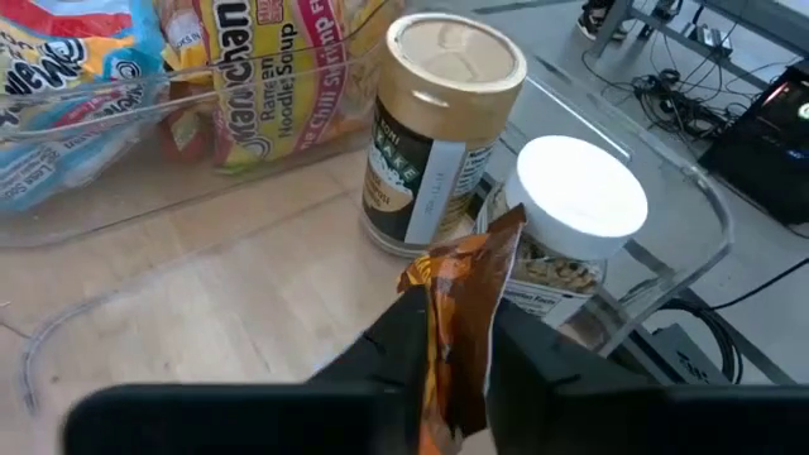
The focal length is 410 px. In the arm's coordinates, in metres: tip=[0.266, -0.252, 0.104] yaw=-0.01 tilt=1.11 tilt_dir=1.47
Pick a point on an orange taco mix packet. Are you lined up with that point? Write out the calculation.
Orange taco mix packet: pixel (458, 331)
Spot straight below the gripper: (446, 298)
Offset right in the image ≈ -0.002 m
Offset up in the image ≈ -0.017 m
Image right, in the arm's axes = (cos(yaw), sin(yaw)) = (cos(-0.01), sin(-0.01)) = (1.000, -0.010)
Image up, in the arm's axes = (-sin(yaw), cos(yaw)) = (0.010, 1.000)
Move = offset right × image right + offset up × image up = -0.002 × (1.000, -0.010) + (-0.017) × (0.010, 1.000) = (-0.002, -0.017) m
Goal = tip + move = (0.266, -0.252) + (-0.002, -0.017) = (0.264, -0.269) m
Length of the move = √((-0.002)² + (-0.017)²) = 0.017 m
Lined up (within 0.02 m)? 0.017 < 0.02, so yes
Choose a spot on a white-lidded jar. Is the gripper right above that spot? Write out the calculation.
White-lidded jar: pixel (570, 228)
Spot straight below the gripper: (446, 298)
Offset right in the image ≈ 0.036 m
Offset up in the image ≈ 0.020 m
Image right, in the arm's axes = (cos(yaw), sin(yaw)) = (cos(-0.01), sin(-0.01)) = (1.000, -0.010)
Image up, in the arm's axes = (-sin(yaw), cos(yaw)) = (0.010, 1.000)
Move = offset right × image right + offset up × image up = 0.036 × (1.000, -0.010) + 0.020 × (0.010, 1.000) = (0.036, 0.020) m
Goal = tip + move = (0.266, -0.252) + (0.036, 0.020) = (0.302, -0.232) m
Length of the move = √(0.036² + 0.020²) = 0.041 m
Lined up (within 0.02 m)? 0.041 ≥ 0.02, so no
